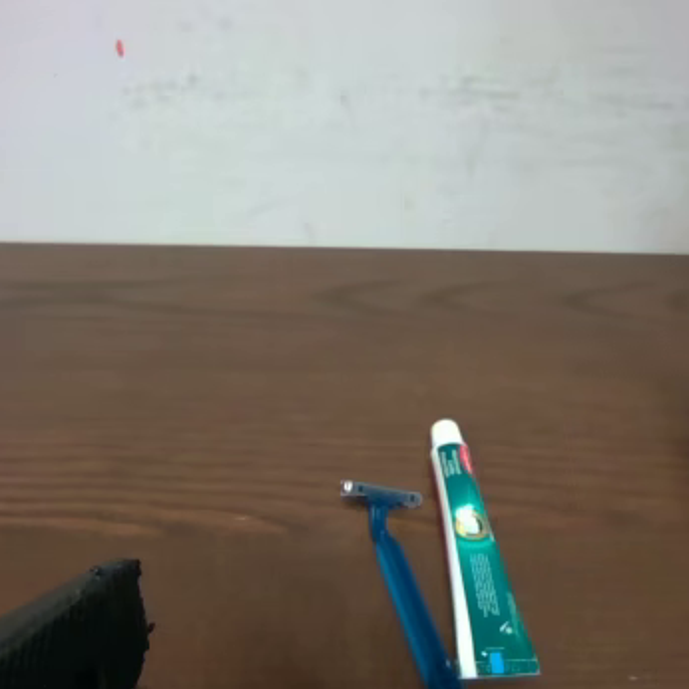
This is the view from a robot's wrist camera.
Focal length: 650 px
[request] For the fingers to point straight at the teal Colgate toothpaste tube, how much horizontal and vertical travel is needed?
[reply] right 2.3 cm and down 14.8 cm
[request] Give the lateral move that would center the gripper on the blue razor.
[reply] left 2.8 cm
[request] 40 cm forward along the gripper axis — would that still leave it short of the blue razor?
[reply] no
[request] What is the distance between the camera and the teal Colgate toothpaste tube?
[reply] approximately 26.1 cm
